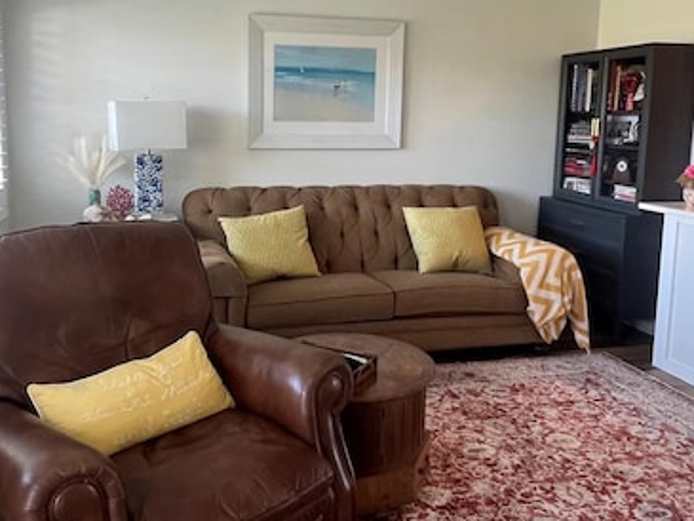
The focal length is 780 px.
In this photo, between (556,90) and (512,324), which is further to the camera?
(556,90)

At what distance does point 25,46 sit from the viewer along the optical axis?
167 inches

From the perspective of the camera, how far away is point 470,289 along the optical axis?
419cm

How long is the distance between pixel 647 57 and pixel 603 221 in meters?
0.95

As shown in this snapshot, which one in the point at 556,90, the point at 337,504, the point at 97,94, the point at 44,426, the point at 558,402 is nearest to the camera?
the point at 44,426

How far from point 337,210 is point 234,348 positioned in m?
2.39

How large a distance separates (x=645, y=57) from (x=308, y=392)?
3.41m

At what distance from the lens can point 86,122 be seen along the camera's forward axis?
14.5 ft

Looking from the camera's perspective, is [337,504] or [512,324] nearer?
[337,504]

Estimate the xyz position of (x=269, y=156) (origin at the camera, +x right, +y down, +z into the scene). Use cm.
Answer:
(-48, -63, 476)

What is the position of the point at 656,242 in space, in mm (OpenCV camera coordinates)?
(1779, -101, 4559)

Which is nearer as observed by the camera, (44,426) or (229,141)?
(44,426)

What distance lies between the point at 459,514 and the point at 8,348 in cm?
152

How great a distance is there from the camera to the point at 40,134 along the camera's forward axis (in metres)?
4.34

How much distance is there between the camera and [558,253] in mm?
4291

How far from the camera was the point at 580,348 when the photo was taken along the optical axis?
176 inches

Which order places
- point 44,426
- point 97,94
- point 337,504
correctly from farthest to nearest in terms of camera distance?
point 97,94 > point 337,504 > point 44,426

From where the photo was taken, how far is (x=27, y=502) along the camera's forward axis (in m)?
1.46

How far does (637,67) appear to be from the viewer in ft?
15.4

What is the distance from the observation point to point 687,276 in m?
3.91

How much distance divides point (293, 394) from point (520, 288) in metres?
2.44

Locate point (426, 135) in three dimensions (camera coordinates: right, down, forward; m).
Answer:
(0.51, -0.80, 5.08)

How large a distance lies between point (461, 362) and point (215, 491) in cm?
267
